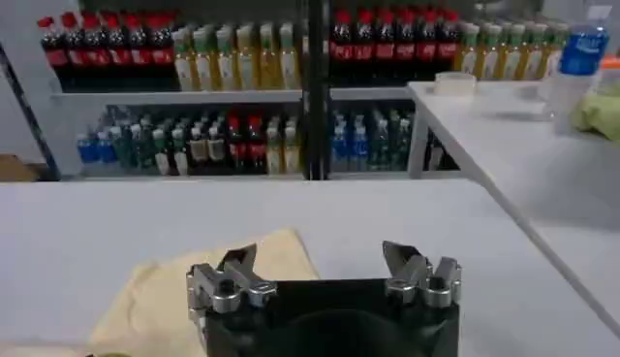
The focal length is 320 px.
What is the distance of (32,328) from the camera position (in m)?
0.25

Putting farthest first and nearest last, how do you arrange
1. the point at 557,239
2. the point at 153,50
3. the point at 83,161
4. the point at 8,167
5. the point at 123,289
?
1. the point at 8,167
2. the point at 83,161
3. the point at 153,50
4. the point at 557,239
5. the point at 123,289

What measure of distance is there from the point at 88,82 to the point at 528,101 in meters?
1.38

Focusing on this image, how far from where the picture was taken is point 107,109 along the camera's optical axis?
143.3cm

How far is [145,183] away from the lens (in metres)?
0.44

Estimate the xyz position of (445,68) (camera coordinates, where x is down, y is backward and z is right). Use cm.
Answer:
(-40.8, -112.2, 46.1)

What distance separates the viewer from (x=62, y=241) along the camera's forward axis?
1.114 feet

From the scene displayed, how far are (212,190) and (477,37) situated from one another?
1.05 meters

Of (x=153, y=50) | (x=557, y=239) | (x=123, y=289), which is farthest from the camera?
(x=153, y=50)

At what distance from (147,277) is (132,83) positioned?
1.06 metres

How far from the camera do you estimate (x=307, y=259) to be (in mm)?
313

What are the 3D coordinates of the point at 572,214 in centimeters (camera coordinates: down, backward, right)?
(3.6, -37.5, 30.5)

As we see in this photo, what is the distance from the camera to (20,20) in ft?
3.75

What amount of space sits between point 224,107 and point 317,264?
1.18 m

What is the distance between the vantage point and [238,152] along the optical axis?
1225 mm

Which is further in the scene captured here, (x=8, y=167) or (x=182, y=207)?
(x=8, y=167)

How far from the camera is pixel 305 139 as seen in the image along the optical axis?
1.24 metres

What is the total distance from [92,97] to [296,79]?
715 millimetres

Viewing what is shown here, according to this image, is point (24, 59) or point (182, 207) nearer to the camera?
point (182, 207)

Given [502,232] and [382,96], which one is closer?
[502,232]

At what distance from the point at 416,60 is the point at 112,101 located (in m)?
1.06

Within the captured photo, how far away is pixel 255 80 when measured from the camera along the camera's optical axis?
111.6 centimetres

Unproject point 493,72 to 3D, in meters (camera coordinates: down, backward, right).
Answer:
(-0.389, -1.104, 0.623)
